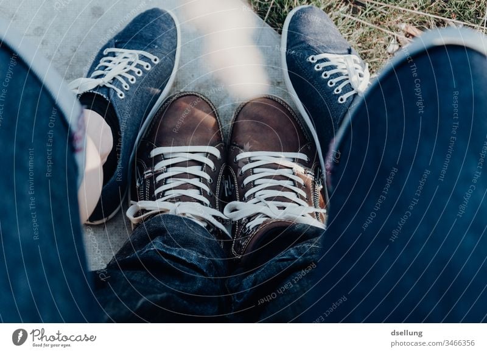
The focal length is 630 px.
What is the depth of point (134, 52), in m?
0.770
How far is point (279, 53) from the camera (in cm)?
78.7
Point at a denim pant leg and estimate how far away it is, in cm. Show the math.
Position in the image: (166, 274)
Opposite edges: (97, 290), (226, 262)
Size in pixels = sqrt((226 - 97)^2 + (290 - 262)^2) = 132 px
Actual size: about 13.9 cm
Distance = focal length * actual size / size in pixels = 630 * 13.9 / 132 = 66.3 cm
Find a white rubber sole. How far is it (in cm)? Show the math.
Position in the image: (150, 119)
Opposite edges: (102, 223), (177, 19)
Size in pixels = sqrt((177 - 102)^2 + (223 - 19)^2) = 217 px
Actual size: about 26.6 cm
Distance = focal length * actual size / size in pixels = 630 * 26.6 / 217 = 77.2 cm
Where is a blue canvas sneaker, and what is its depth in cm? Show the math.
Position in the image: (130, 94)
Opposite edges: (97, 222), (152, 8)
Size in pixels = sqrt((152 - 97)^2 + (222 - 8)^2) = 221 px
Actual size: about 26.6 cm
Distance = focal length * actual size / size in pixels = 630 * 26.6 / 221 = 75.8 cm
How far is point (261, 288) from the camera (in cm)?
66.2
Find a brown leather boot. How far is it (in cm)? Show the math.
Position in the image: (271, 176)
Opposite edges: (271, 96), (271, 252)
Size in pixels = 252 - 96 = 156 px
Actual size: about 18.9 cm
Distance = focal length * actual size / size in pixels = 630 * 18.9 / 156 = 76.3 cm
